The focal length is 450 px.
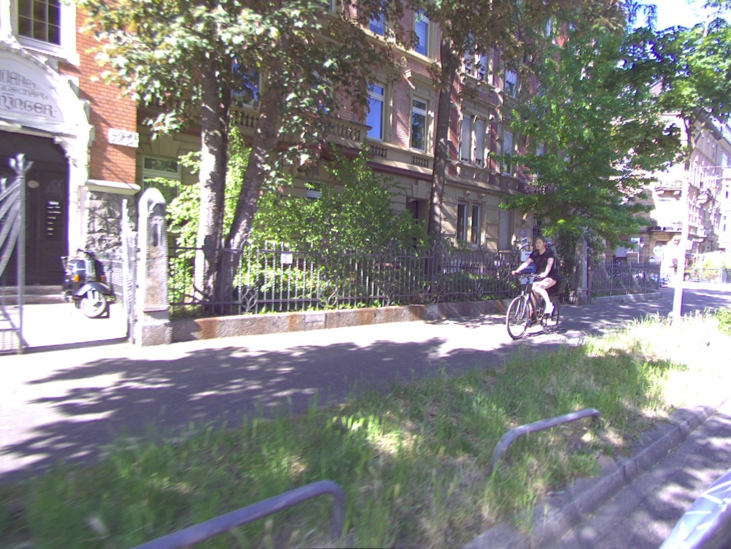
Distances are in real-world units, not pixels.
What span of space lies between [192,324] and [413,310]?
4.37 m

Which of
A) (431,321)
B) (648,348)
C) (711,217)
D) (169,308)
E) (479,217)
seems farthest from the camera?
(711,217)

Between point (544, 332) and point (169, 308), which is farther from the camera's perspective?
point (544, 332)

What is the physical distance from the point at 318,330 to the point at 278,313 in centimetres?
73

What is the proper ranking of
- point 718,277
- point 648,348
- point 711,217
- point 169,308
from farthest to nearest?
point 711,217 > point 718,277 > point 648,348 > point 169,308

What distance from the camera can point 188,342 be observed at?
19.5ft

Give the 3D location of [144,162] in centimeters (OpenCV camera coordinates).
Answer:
(-593, -290, 1195)

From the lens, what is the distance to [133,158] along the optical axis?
32.3ft

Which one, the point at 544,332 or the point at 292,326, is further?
the point at 544,332

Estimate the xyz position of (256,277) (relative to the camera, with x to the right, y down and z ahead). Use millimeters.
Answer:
(-1909, 49, 7866)

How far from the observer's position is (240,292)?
6.79 meters

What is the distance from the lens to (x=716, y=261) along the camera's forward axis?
134 ft

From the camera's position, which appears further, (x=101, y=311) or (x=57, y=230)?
(x=57, y=230)

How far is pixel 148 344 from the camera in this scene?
5670 millimetres

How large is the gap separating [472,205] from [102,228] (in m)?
16.3

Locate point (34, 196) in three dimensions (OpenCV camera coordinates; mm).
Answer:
(-6804, -1530, 9089)

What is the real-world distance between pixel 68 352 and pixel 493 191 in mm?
18581

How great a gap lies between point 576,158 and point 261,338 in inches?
593

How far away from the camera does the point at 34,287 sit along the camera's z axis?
29.0ft

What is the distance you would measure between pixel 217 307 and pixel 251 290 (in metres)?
0.66

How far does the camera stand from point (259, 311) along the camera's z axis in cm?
691

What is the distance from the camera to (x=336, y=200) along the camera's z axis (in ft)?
39.2

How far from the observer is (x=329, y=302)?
26.3 feet
